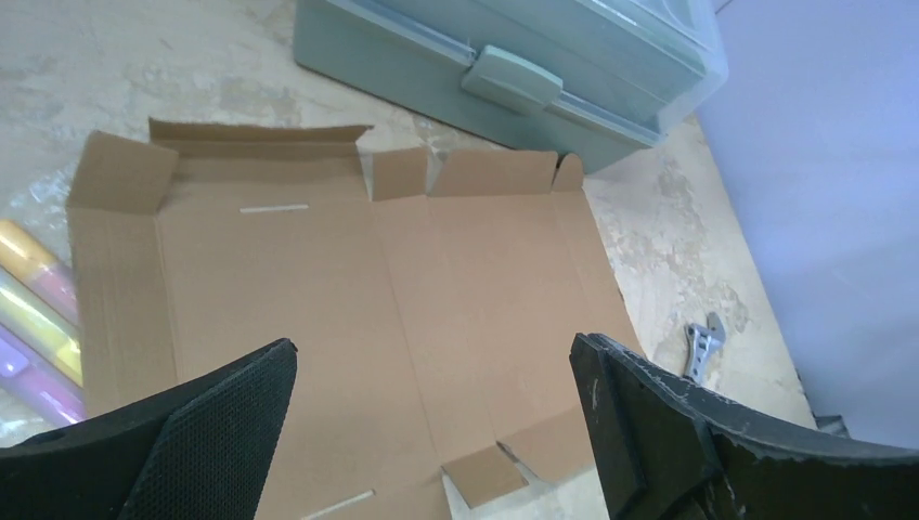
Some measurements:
Prompt: What horizontal direction, left or right, takes the pink highlighter seen at x=29, y=262 to the cardboard seen at x=431, y=293 in this picture? Answer in JSON.
Response: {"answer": "right"}

Prompt: If the gripper moves 50 mm forward, will its fingertips undershoot the pink highlighter seen at x=29, y=262? Answer in JSON.
Response: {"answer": true}

Prompt: Quick one: is the pink highlighter seen at x=29, y=262 closer to the lens than the cardboard seen at x=431, y=293, or farther? Answer in JSON.
Response: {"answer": "closer"}

